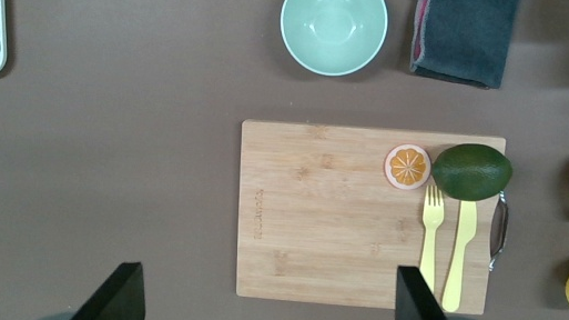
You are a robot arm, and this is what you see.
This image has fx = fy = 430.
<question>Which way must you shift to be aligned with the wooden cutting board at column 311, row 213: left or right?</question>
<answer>The answer is right.</answer>
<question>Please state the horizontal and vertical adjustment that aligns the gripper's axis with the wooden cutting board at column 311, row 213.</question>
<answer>Shift 2.6 centimetres to the right and 10.5 centimetres down.</answer>
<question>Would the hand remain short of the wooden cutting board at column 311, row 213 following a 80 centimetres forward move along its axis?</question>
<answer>no</answer>
